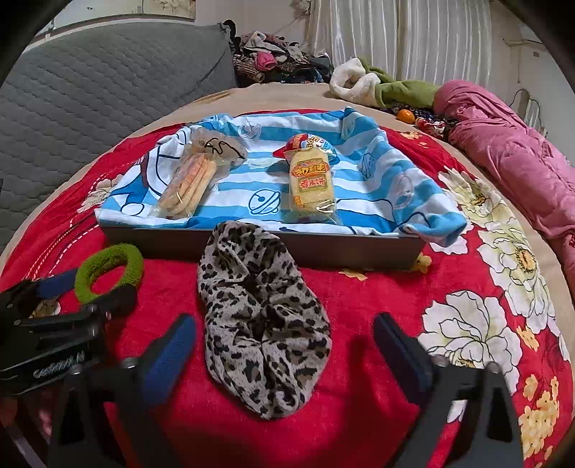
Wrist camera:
> How far does pixel column 352, row 137 lie from the point of view of this shot? Give it in cm. Roughly is fine.
28 centimeters.
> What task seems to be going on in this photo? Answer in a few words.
Sorting or picking up small items on a bed
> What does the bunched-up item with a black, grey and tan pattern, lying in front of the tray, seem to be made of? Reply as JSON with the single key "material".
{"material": "fabric"}
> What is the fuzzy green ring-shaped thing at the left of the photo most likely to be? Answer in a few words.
A hair scrunchie or hair tie
